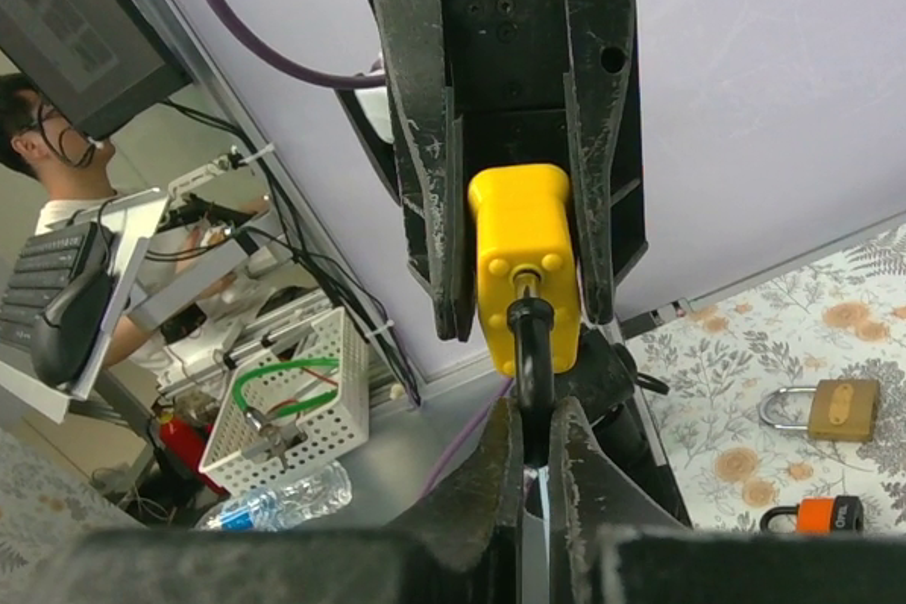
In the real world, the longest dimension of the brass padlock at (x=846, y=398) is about ten centimetres.
